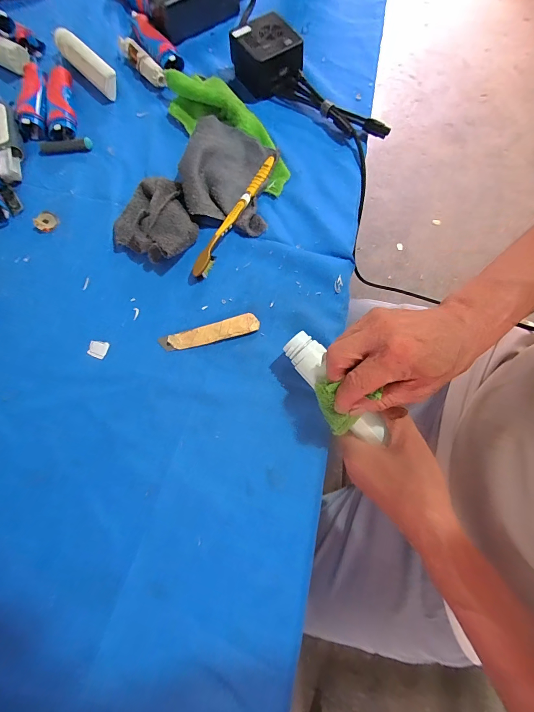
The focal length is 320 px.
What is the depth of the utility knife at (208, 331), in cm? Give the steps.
Edge pixels: (162, 347), (259, 320)
Actual size across the line of sight ~ 11.0 cm
Apparent size = sqrt((259 - 162)**2 + (347 - 320)**2) = 101 px
Distance from the camera = focal length * actual size / apparent size = 320 * 11.0 / 101 = 34.9 cm
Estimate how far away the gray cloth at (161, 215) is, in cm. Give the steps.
Edge pixels: (112, 227), (199, 228)
Actual size across the line of sight ~ 10.3 cm
Apparent size = sqrt((199 - 112)**2 + (228 - 227)**2) = 87 px
Distance from the camera = focal length * actual size / apparent size = 320 * 10.3 / 87 = 37.9 cm
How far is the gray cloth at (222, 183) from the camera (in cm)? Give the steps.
Edge pixels: (202, 118), (256, 237)
Actual size across the line of sight ~ 16.1 cm
Apparent size = sqrt((256 - 202)**2 + (237 - 118)**2) = 131 px
Distance from the camera = focal length * actual size / apparent size = 320 * 16.1 / 131 = 39.3 cm
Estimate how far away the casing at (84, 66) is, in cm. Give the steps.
Edge pixels: (54, 31), (116, 90)
Actual size across the line of sight ~ 12.4 cm
Apparent size = sqrt((116 - 54)**2 + (90 - 31)**2) = 86 px
Distance from the camera = focal length * actual size / apparent size = 320 * 12.4 / 86 = 46.1 cm
